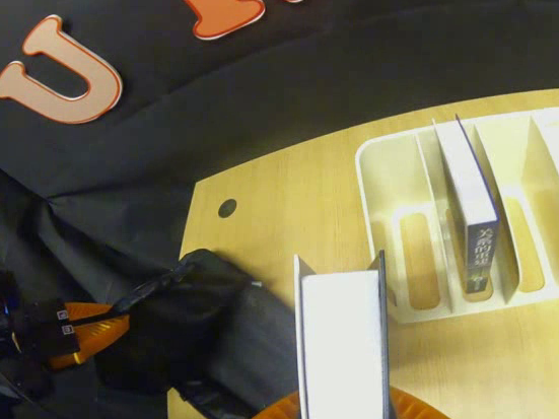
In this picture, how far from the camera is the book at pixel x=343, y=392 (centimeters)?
10.0 centimeters
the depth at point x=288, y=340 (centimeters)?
47.7 centimeters
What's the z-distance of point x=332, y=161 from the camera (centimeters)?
70.2 centimeters
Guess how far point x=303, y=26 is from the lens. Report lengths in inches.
17.2 inches
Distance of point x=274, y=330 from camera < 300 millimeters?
no
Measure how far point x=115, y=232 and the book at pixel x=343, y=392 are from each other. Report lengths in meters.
1.067 meters
